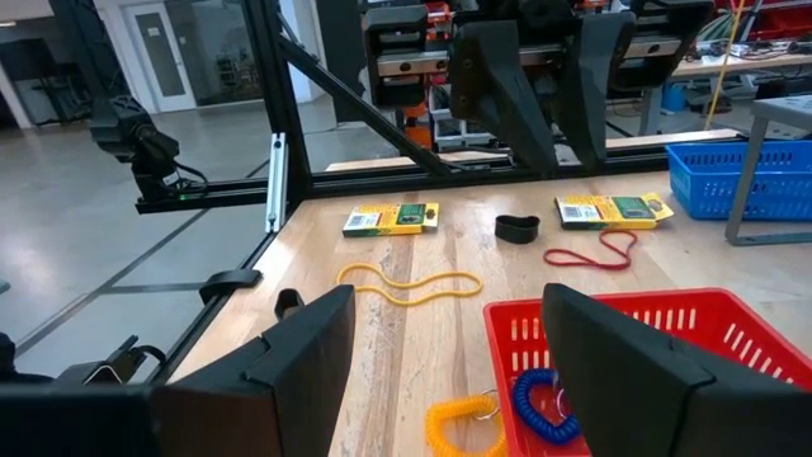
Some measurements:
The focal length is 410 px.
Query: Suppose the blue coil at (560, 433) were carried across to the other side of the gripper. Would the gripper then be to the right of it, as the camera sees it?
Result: Yes
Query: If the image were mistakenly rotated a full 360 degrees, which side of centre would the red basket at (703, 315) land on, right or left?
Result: Right
